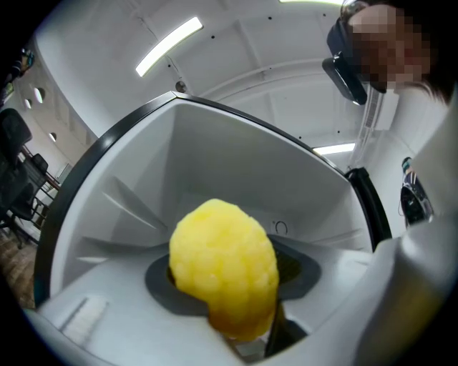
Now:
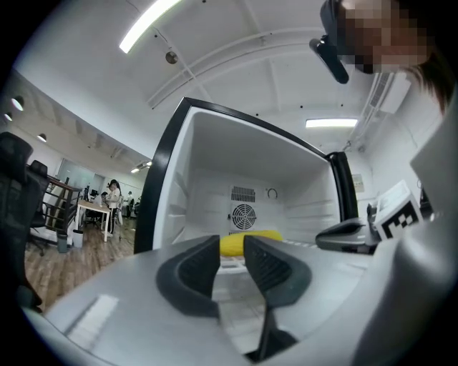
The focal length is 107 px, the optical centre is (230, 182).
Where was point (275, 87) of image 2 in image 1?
[275, 120]
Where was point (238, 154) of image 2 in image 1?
[238, 173]
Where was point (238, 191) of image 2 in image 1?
hidden
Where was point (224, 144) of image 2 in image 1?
[218, 156]
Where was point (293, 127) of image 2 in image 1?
hidden
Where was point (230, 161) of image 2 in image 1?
[227, 183]
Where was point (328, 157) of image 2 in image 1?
[348, 176]
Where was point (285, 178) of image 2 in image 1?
[298, 207]
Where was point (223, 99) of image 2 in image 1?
hidden
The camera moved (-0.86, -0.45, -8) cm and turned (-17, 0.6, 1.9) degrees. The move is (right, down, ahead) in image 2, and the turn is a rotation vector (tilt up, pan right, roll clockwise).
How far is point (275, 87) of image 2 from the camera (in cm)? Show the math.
In image 1: (275, 120)
Lens distortion: too large to triangulate
Estimated depth ≈ 164.6 cm
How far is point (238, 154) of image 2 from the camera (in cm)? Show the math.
In image 1: (238, 173)
Lens distortion: small
Without the rotation = (238, 173) rotated by (17, -0.6, -1.9) degrees = (237, 139)
Parallax in y = 139 - 154 = -15 px
Pixels from centre = 139 - 182 = -43 px
Depth = (focal length × move down - pixels from centre × move ahead) / parallax = (107 × (-0.45) - (-43) × (-8)) / (-15) = (-48.15 - 344) / (-15) = -392.15 / (-15) = 26.1 cm
